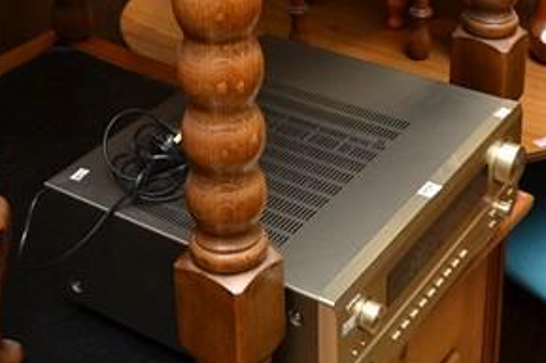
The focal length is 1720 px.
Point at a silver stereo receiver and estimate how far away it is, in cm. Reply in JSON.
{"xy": [324, 216], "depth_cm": 172.3}
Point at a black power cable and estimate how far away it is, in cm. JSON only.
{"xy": [129, 172], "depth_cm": 182.2}
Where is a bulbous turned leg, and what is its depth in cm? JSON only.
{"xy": [221, 148], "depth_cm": 148.2}
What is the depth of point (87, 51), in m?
2.426
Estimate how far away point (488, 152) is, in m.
1.875
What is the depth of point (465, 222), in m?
1.874
